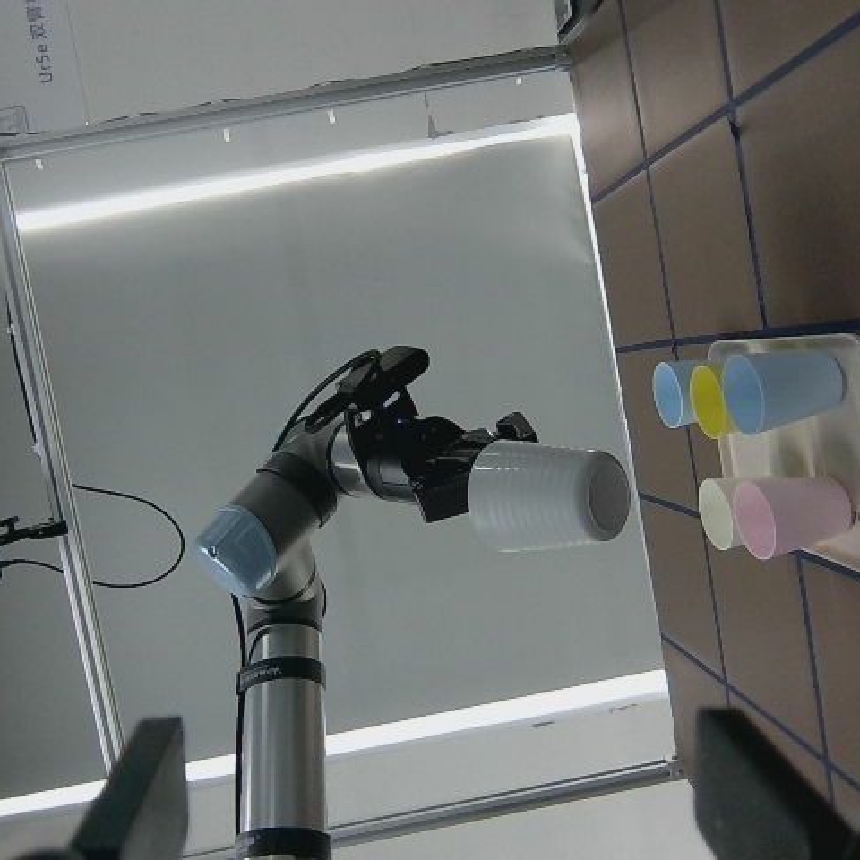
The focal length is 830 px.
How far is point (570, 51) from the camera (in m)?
1.299
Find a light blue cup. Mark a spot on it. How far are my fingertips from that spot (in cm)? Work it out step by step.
Where the fingertips would meet: pixel (433, 730), depth ≈ 16.0 cm
Light blue cup: pixel (773, 389), depth ≈ 74.2 cm
Ahead = object depth − fingertip depth = 74.2 − 16.0 = 58.2 cm
Right of the fingertips ≈ 34.5 cm
Down from the fingertips ≈ -9.4 cm
Distance = √(ahead² + right² + down²) = √(58.2² + 34.5² + (-9.4)²) = 68.3 cm
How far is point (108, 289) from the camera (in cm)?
250.3
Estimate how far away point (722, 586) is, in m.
1.092
